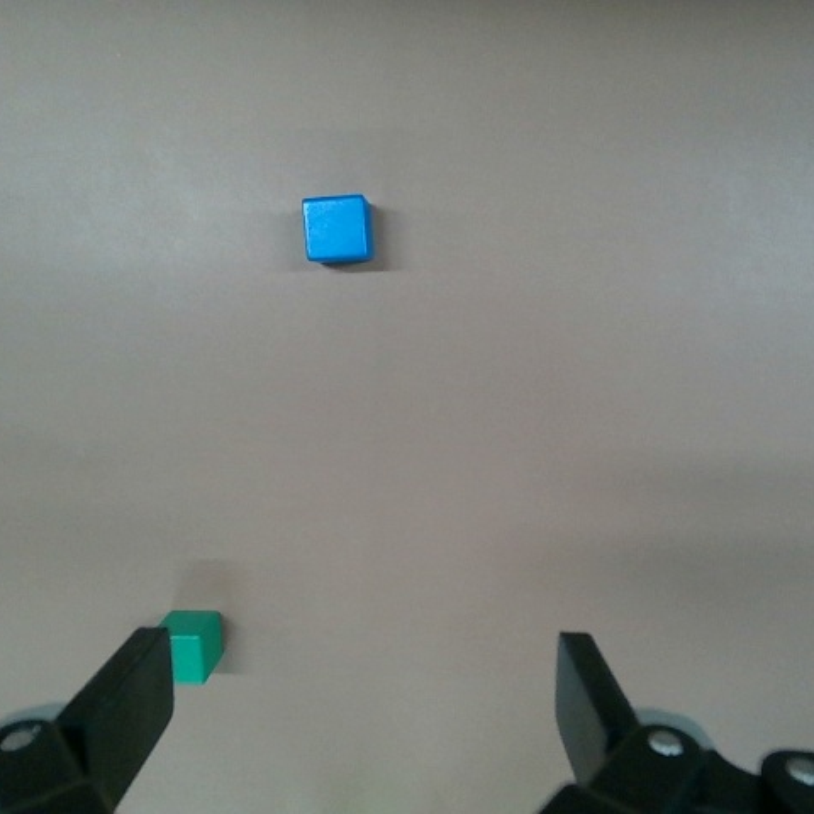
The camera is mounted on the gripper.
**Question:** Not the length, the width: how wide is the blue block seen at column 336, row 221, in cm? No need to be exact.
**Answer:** 5 cm

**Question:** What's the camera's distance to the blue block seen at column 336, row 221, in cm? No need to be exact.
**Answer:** 53 cm

